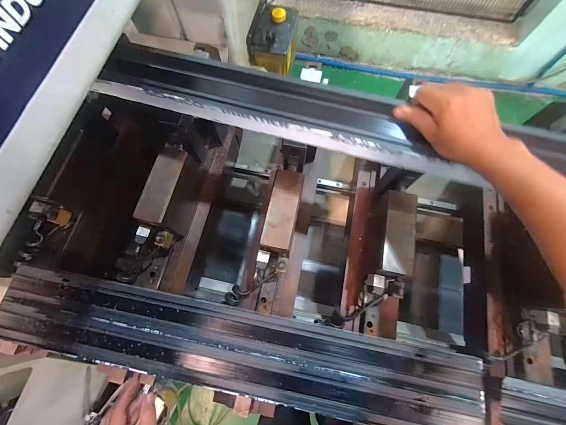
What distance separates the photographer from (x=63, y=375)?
1.15m

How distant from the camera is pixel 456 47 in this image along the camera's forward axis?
1904mm

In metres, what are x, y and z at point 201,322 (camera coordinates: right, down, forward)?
(-0.178, 0.240, 0.544)

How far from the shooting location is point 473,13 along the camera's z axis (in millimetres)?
1886

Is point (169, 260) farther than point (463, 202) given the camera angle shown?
No

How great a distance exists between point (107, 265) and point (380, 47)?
2.33 m

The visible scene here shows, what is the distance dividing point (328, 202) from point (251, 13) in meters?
0.70

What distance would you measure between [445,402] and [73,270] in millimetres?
932

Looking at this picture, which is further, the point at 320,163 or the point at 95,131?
the point at 320,163

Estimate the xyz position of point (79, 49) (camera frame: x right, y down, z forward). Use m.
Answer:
(-0.237, -0.189, 0.291)

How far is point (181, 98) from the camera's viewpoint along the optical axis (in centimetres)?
43.2

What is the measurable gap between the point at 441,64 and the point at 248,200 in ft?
6.73

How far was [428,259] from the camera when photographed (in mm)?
1281

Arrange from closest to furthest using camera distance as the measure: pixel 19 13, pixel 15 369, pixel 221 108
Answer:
pixel 19 13, pixel 221 108, pixel 15 369

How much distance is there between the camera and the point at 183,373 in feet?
1.68

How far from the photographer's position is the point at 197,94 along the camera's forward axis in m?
0.42

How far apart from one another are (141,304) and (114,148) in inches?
18.18

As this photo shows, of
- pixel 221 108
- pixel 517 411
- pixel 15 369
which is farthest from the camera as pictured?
pixel 15 369

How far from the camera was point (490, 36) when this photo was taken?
1811mm

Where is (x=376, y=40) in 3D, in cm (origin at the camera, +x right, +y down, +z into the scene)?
(72.9, -134.6, 195.4)

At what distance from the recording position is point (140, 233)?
571 millimetres

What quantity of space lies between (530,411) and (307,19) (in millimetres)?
2341

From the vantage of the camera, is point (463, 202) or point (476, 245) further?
point (463, 202)
